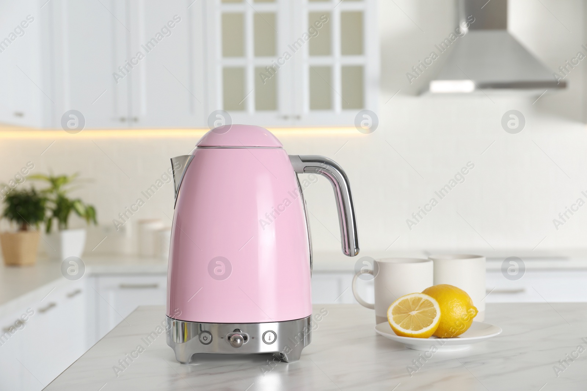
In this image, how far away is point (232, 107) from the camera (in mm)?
2354

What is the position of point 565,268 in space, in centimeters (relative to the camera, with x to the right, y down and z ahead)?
(113, 30, 214)

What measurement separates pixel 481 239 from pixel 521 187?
33 centimetres

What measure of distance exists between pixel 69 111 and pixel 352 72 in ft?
4.29

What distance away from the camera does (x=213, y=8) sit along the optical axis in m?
2.33

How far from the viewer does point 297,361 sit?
2.34 ft

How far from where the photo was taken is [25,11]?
7.45ft

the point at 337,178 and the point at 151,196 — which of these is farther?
the point at 151,196

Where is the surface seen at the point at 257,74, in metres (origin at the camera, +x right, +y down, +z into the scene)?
(-0.17, -0.55, 2.36)

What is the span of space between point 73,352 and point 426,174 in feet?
5.97

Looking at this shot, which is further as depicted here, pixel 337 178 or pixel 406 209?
pixel 406 209

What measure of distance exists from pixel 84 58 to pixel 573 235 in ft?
8.25

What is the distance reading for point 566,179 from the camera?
260 centimetres

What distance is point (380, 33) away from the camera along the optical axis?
261cm

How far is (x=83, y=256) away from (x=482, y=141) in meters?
2.06

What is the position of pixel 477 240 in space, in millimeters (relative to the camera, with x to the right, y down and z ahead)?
(932, 226, 2602)

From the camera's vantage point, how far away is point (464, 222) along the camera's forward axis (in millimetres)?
2607

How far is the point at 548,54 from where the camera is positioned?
8.46 feet

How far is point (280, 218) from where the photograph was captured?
72 cm

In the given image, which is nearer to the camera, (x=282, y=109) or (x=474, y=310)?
(x=474, y=310)

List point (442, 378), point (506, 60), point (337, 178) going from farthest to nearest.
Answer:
point (506, 60), point (337, 178), point (442, 378)

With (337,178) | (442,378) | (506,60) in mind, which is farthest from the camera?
(506,60)

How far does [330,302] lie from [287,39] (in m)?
1.18
